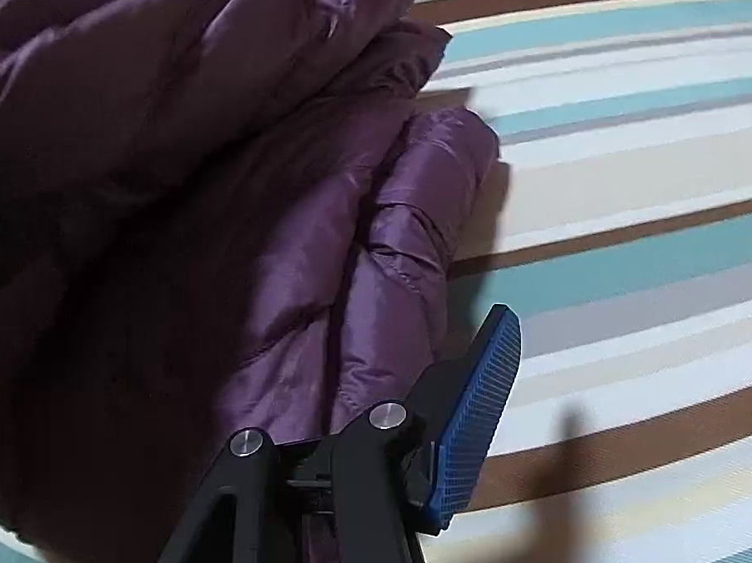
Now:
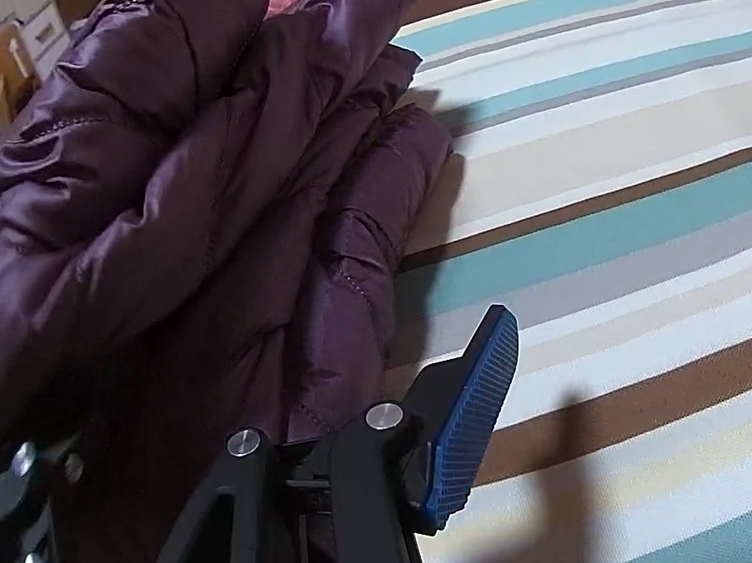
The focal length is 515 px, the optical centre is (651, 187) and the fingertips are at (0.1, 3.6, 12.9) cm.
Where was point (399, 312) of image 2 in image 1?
[450, 316]
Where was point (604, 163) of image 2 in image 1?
[654, 188]
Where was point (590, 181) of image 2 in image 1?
[642, 205]
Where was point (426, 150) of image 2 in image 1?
[476, 153]
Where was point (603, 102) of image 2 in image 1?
[652, 127]
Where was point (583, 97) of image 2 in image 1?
[632, 120]
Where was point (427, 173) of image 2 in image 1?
[477, 178]
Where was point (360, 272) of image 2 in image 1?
[415, 271]
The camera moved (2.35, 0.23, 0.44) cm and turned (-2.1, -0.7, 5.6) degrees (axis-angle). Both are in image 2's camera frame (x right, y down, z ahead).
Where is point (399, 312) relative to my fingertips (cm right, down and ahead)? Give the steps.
Same point in image 1: (450, 316)
Lens distortion: too large to triangulate
Estimated depth ≈ 16.2 cm
Right of the camera ≈ -8.9 cm
Down from the camera ≈ 4.4 cm
From the fingertips = (right, down, depth) − fingertips = (-8.9, 4.4, 16.2) − (0.1, 3.6, 12.9) = (-9.0, 0.8, 3.3) cm
Would closing now pinch that exact spot? no
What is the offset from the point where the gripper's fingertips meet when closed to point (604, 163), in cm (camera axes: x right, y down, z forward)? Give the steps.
Same point in image 1: (654, 188)
Lens distortion: small
Without the rotation = (654, 188) rotated by (2.1, 0.7, -5.6) degrees = (659, 169)
Parallax in x = 659 − 604 = 55 px
Pixels from centre = 659 − 651 = 8 px
Depth = (focal length × move right − pixels from centre × move ahead) / parallax = (515 × 2.35 − 8 × 0.44) / 55 = (1210.25 − 3.52) / 55 = 1206.73 / 55 = 21.9 cm
Right of the camera = (x − centre x) × depth / focal length = (604 − 651) × 21.9 / 515 = -2.0 cm
Down from the camera = (y − centre y) × depth / focal length = (163 − 187) × 21.9 / 515 = -1.0 cm
From the fingertips = (right, down, depth) − fingertips = (-2.0, -1.0, 21.9) − (0.1, 3.6, 12.9) = (-2.1, -4.6, 9.0) cm
Would closing now pinch that exact spot? no
